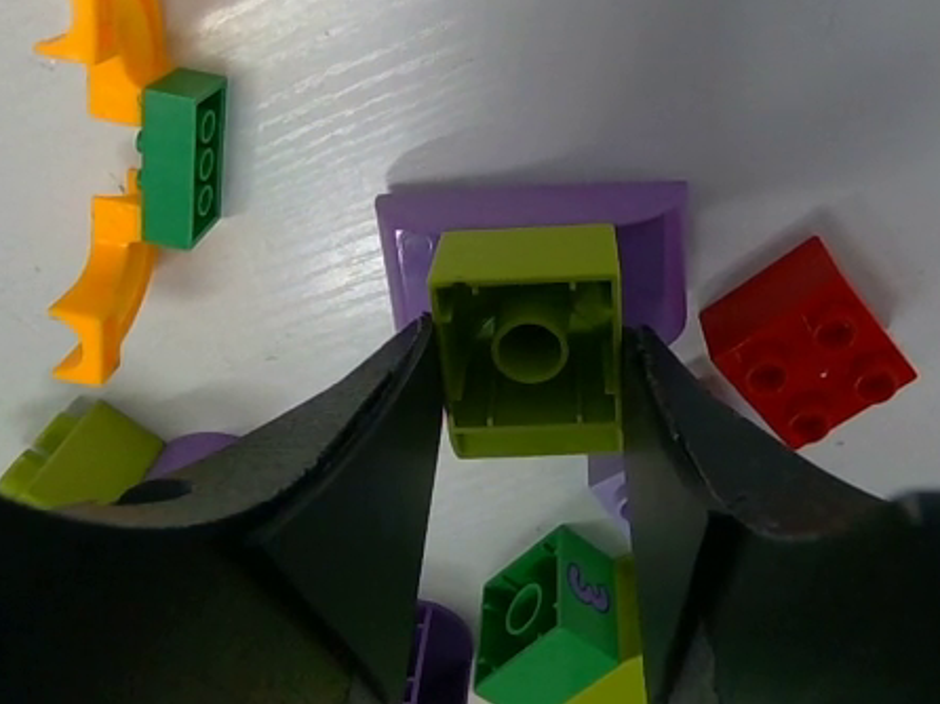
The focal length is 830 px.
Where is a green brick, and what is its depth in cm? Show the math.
Position in the image: (527, 315)
Opposite edges: (521, 227), (532, 453)
Apparent span = √((532 − 521)² + (453 − 227)²) = 226 px
Physical span ≈ 4.2 cm
Depth = focal length × physical span ÷ apparent span = 830 × 4.2 ÷ 226 = 15.4 cm
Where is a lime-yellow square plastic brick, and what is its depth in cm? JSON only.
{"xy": [87, 458], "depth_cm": 18.4}
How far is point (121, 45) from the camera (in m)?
0.140
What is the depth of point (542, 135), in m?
0.166
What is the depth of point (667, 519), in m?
0.080
